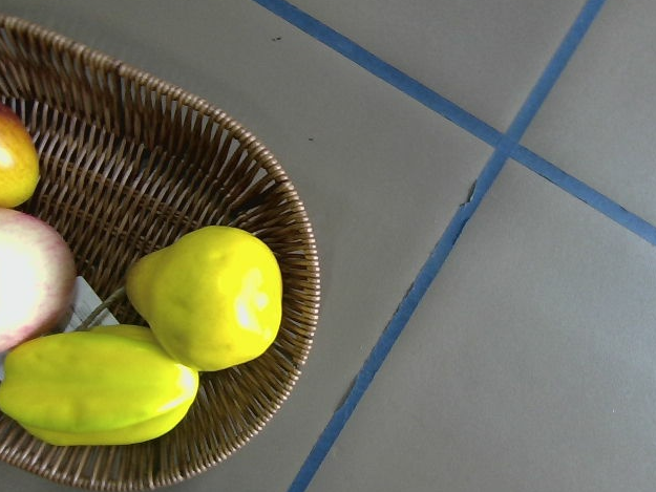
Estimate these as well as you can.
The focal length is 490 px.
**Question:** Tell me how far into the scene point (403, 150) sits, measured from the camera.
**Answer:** It's roughly 30.8 cm from the lens.

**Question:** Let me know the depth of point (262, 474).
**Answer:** Roughly 32.4 cm from the viewpoint.

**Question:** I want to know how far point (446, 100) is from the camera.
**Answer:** Depth: 30.6 cm.

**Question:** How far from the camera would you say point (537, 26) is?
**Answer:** Its depth is about 30.3 cm.

